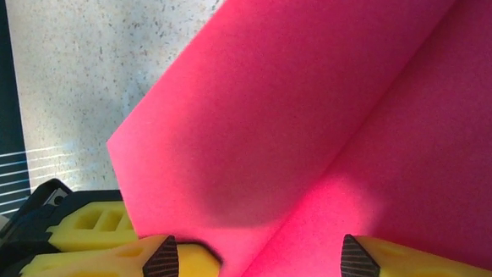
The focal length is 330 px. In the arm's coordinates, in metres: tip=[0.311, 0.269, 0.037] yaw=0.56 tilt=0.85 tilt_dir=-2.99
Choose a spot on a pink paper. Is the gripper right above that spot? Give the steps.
Pink paper: pixel (429, 176)
Going straight down, the gripper lands at: (310, 226)
Gap right in the image ≈ 0.033 m
Gap up in the image ≈ 0.023 m
Image right, in the arm's axes = (cos(yaw), sin(yaw)) = (cos(0.56), sin(0.56)) = (0.847, 0.531)
Image up, in the arm's axes = (-sin(yaw), cos(yaw)) = (-0.531, 0.847)
Move = gap right × image right + gap up × image up = 0.033 × (0.847, 0.531) + 0.023 × (-0.531, 0.847) = (0.016, 0.037) m
Goal = tip + move = (0.311, 0.269) + (0.016, 0.037) = (0.327, 0.306) m
Length of the move = √(0.016² + 0.037²) = 0.040 m
Lined up (within 0.02 m)? 0.040 ≥ 0.02, so no
